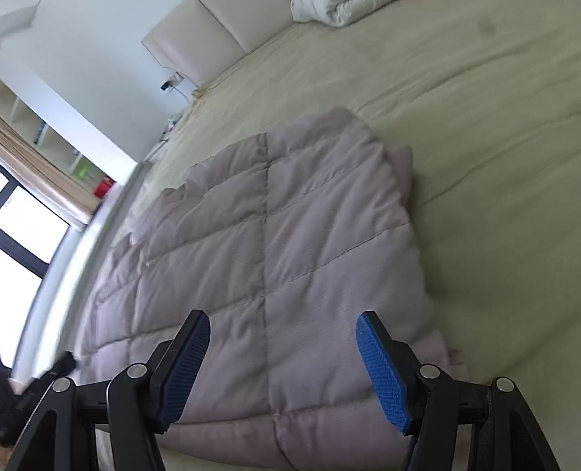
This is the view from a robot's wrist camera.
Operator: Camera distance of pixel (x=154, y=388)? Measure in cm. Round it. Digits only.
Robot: 7
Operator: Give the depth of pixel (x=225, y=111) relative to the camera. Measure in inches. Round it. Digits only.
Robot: 33
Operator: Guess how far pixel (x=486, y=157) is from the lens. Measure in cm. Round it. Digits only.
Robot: 20
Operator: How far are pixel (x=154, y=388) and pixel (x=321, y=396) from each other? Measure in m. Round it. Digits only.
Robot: 0.10
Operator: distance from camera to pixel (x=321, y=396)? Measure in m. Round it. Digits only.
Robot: 0.14
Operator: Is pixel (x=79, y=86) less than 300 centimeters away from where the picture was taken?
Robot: yep
